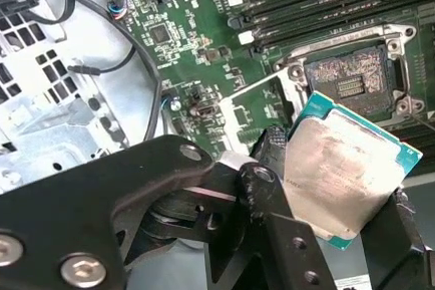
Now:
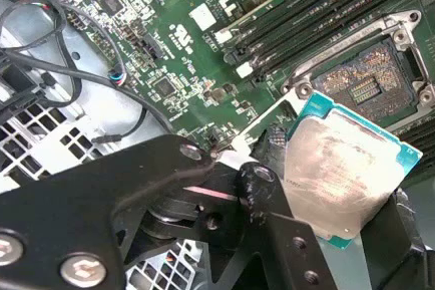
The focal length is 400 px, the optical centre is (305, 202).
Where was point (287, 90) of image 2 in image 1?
[279, 68]
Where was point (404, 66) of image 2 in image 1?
[390, 74]
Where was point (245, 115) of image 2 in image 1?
[232, 82]
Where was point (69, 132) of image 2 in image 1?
[46, 53]
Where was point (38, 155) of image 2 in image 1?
[11, 66]
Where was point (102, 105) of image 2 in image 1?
[86, 34]
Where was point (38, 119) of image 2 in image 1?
[17, 30]
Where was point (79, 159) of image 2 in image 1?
[52, 82]
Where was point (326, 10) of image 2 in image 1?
[334, 3]
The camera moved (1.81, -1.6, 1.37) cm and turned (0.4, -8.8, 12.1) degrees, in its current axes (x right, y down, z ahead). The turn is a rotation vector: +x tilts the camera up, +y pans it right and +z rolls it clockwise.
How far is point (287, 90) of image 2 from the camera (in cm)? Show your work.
Match in image 1: (279, 68)
Lens distortion: small
With the camera's turn undone = (279, 68) rotated by (-0.4, 8.8, -12.1) degrees = (313, 73)
Disparity in x = 313 − 287 = 26 px
Pixels from centre = 313 − 305 = 8 px
Depth = (focal length × move right − pixels from centre × move ahead) / disparity = (400 × 1.81 − 8 × 1.37) / 26 = (724 − 10.96) / 26 = 713.04 / 26 = 27.4 cm
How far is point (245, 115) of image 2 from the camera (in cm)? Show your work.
Match in image 1: (232, 82)
Lens distortion: small
With the camera's turn undone = (232, 82) rotated by (-0.4, 8.8, -12.1) degrees = (271, 99)
Disparity in x = 271 − 245 = 26 px
Pixels from centre = 271 − 305 = -34 px
Depth = (focal length × move right − pixels from centre × move ahead) / disparity = (400 × 1.81 − (-34) × 1.37) / 26 = (724 − (-46.58)) / 26 = 770.58 / 26 = 29.6 cm
